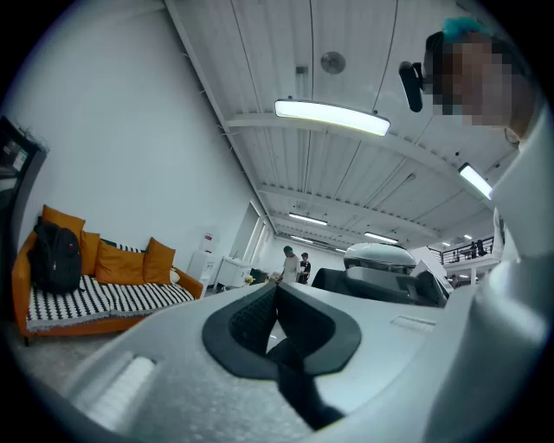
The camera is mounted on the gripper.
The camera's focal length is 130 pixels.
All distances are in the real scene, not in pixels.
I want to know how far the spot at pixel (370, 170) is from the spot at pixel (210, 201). 2.90 m
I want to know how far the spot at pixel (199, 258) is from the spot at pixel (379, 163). 3.37 m
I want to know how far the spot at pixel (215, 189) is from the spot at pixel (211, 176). 0.27 m
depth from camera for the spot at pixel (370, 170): 1.93 m
